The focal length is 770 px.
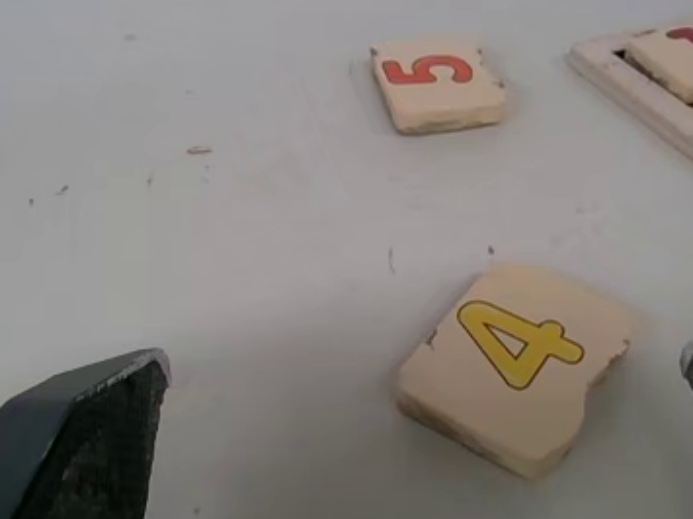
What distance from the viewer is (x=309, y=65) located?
0.203 m

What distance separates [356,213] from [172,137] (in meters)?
0.051

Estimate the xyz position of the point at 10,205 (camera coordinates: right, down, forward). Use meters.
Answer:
(-0.071, -0.011, 0.164)

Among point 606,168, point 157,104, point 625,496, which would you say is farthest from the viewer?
point 157,104

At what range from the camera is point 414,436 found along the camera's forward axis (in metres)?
0.118

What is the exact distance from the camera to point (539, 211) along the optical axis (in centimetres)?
15.8

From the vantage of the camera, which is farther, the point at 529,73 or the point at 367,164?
the point at 529,73

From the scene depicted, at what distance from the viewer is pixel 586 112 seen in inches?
7.24

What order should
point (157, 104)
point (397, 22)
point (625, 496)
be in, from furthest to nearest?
point (397, 22) > point (157, 104) > point (625, 496)

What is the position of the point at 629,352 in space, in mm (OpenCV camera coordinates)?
(48, 16, 129)

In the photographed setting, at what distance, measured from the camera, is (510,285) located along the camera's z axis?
0.135 m

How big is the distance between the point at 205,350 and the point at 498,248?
0.059 meters

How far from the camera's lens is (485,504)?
108mm

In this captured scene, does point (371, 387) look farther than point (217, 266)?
No

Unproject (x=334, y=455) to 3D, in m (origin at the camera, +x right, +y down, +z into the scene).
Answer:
(-0.002, 0.030, 0.116)

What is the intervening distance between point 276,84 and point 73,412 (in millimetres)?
136

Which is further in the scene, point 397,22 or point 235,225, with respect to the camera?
point 397,22

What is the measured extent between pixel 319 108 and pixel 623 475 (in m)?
0.113

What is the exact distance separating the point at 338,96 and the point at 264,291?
69mm

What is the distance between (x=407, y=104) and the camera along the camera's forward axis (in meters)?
0.177

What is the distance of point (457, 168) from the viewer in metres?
0.169

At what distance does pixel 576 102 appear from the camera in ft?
0.612

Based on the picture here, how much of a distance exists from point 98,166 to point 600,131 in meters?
0.114
